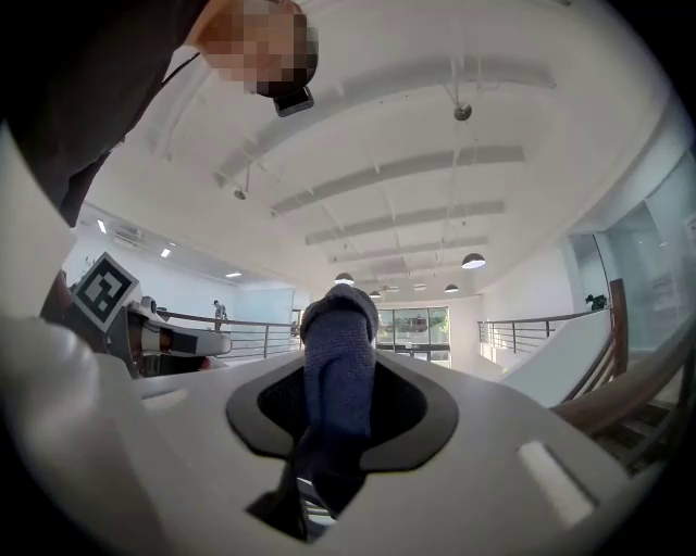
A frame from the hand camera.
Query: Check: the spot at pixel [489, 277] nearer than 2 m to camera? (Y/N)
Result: N
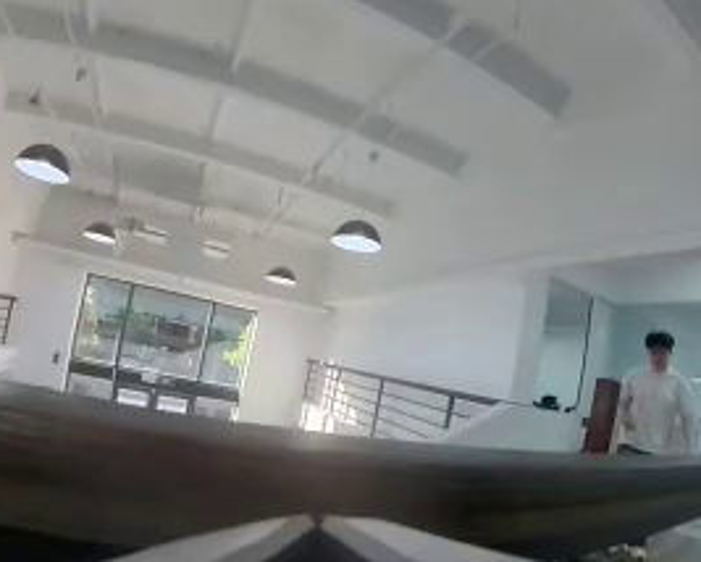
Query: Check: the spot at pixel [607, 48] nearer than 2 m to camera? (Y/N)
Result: N
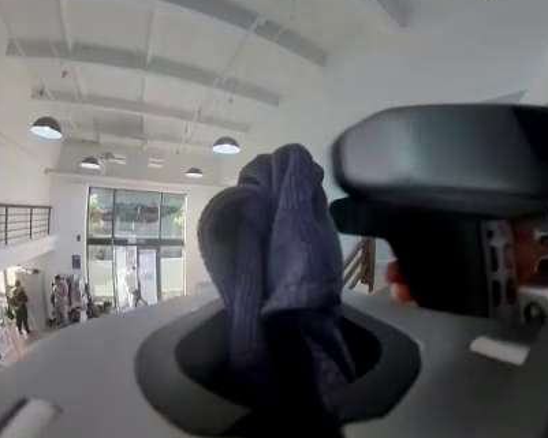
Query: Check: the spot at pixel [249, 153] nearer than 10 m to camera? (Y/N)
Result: Y
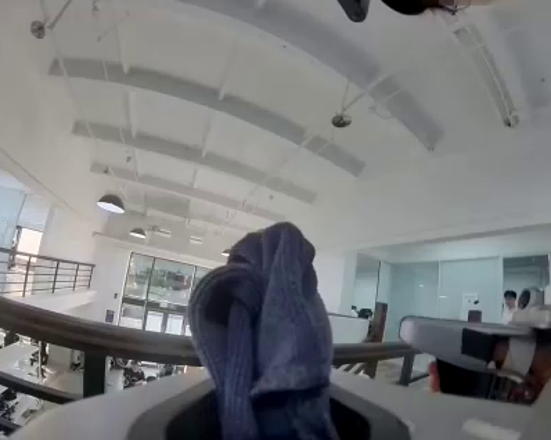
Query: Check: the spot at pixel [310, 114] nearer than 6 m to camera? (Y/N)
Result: Y
